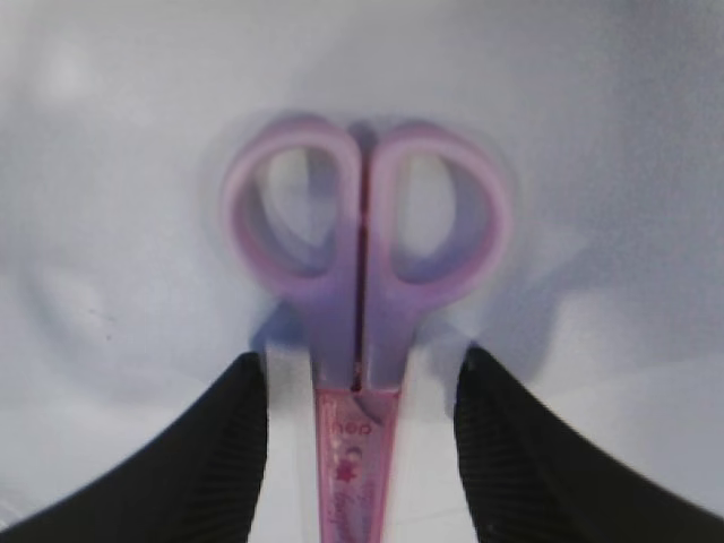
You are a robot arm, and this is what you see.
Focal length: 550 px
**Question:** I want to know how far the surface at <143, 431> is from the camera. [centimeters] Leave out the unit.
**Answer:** 13.2

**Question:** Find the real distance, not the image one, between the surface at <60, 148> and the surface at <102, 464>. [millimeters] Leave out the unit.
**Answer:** 79

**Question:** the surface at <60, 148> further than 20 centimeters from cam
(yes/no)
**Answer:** No

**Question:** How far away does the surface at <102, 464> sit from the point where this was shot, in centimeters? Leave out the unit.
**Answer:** 13.7

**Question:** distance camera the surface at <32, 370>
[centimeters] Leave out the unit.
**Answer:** 12.7

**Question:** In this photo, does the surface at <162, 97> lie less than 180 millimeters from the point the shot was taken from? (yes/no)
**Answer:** Yes

